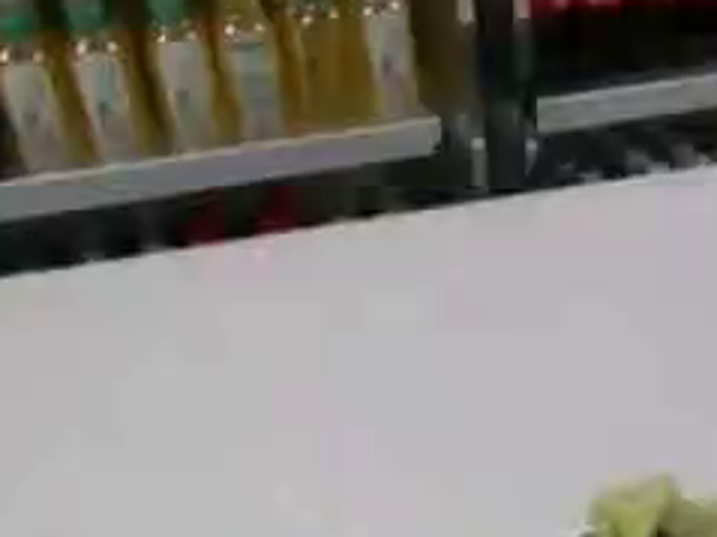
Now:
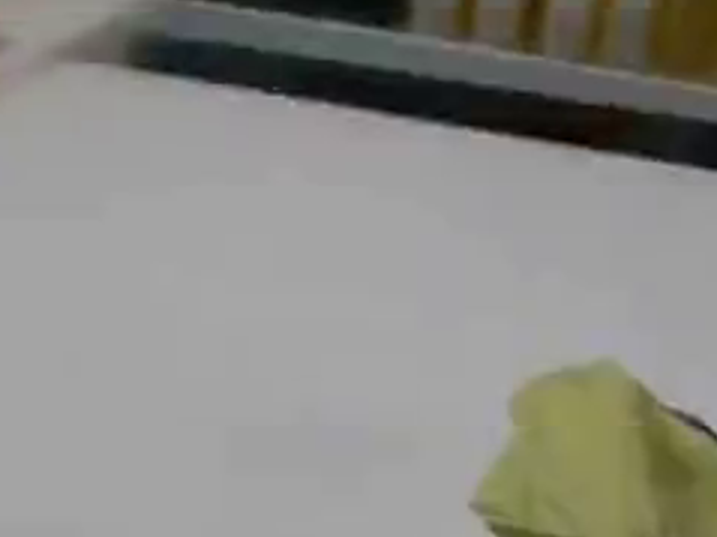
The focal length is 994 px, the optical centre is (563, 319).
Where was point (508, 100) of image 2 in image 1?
[173, 206]
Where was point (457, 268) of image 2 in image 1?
[25, 446]
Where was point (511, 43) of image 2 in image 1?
[141, 151]
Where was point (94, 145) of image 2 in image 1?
out of view
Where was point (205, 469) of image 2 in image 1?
out of view
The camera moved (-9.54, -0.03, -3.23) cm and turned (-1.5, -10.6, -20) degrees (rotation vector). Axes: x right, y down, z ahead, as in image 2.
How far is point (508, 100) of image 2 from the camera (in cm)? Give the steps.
Match in image 1: (173, 206)
Lens distortion: small
Corrected for the turn = (173, 206) rotated by (1.5, 10.6, 20) degrees = (431, 96)
Disparity in x = 431 - 508 = -77 px
Pixels from centre = 431 - 563 = -132 px
Depth = (focal length * move right - pixels from centre * move ahead) / disparity = (994 * (-9.54) - (-132) * (-3.23)) / (-77) = (-9482.76 - 426.36) / (-77) = -9909.12 / (-77) = 128.7 cm
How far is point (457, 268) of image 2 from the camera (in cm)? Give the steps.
Match in image 1: (25, 446)
Lens distortion: small
Corrected for the turn = (25, 446) rotated by (1.5, 10.6, 20) degrees = (235, 265)
Disparity in x = 235 - 457 = -222 px
Pixels from centre = 235 - 563 = -328 px
Depth = (focal length * move right - pixels from centre * move ahead) / disparity = (994 * (-9.54) - (-328) * (-3.23)) / (-222) = (-9482.76 - 1059.44) / (-222) = -10542.2 / (-222) = 47.5 cm
